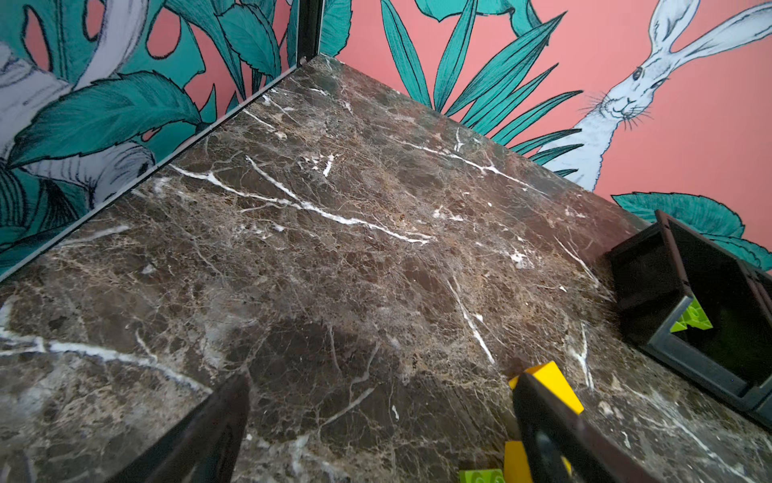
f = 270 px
Question: Which side should I shove the yellow studded plastic brick at pixel <545, 371> from, left or right, so it slides out of the frame across the more distant side edge?
Answer: right

Question: From the camera's view, to which side is the yellow studded plastic brick at pixel <545, 371> displaced from the gripper, left or right?
Answer: right

Question: If this image were projected onto a see-through screen, is the black bin at pixel <668, 265> on the right or left for viewers on the projector's side?
Answer: right

